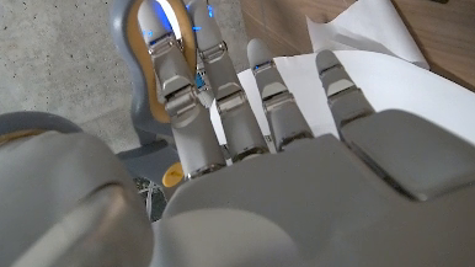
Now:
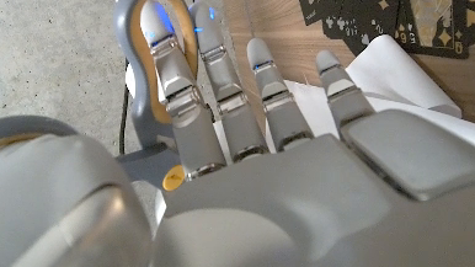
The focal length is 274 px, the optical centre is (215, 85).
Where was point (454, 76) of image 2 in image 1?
[432, 18]
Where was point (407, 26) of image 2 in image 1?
out of view
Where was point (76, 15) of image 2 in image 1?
out of view
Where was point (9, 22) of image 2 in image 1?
out of view
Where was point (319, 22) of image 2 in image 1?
out of view
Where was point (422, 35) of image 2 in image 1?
out of view
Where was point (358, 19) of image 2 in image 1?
out of view
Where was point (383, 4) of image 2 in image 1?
out of view
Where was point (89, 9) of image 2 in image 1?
out of view
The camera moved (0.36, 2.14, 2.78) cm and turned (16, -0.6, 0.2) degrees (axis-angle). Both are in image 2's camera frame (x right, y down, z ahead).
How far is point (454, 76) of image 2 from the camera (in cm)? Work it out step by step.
In image 1: (432, 18)
Lens distortion: small, but non-square pixels can throw off triangulation
Depth by eye ≈ 23.7 cm
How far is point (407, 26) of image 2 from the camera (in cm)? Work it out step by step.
In image 1: out of view, so can't triangulate
Depth by eye ≈ 26.5 cm
